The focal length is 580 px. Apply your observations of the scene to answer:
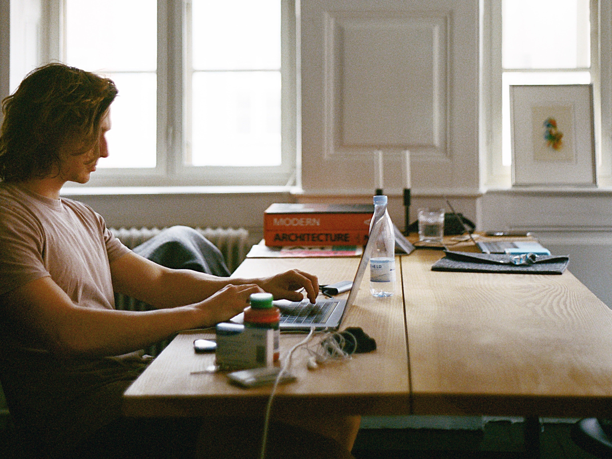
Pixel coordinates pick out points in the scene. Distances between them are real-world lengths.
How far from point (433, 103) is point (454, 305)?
1.43 meters

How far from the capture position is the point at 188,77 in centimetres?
285

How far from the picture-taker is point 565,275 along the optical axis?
1551mm

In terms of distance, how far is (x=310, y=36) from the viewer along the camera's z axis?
8.08 feet

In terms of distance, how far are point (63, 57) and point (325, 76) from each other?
1.36m

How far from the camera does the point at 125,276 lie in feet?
5.10

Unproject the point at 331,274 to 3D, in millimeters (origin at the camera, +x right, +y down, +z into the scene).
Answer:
(70, 124, 1576)

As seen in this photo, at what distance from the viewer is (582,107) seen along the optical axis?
100 inches

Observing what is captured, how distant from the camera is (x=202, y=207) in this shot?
2.60 meters

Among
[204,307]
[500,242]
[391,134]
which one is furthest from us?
[391,134]

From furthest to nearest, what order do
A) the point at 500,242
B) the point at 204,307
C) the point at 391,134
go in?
the point at 391,134, the point at 500,242, the point at 204,307

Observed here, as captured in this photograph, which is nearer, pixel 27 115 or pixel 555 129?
pixel 27 115

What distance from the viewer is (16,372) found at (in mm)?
1185

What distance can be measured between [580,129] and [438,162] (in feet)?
2.17

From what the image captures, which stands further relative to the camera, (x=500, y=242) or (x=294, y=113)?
(x=294, y=113)

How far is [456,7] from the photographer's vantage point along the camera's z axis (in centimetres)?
243

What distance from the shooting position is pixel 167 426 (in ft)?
3.82

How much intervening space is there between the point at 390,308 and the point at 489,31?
1955mm

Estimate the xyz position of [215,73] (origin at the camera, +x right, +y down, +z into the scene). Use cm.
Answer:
(-44, -77, 285)

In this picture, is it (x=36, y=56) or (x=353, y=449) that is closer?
(x=353, y=449)

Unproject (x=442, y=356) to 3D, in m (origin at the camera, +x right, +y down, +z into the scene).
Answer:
(0.21, 0.20, 0.90)

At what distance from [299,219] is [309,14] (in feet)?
3.19

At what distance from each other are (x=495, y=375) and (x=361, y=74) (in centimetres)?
186
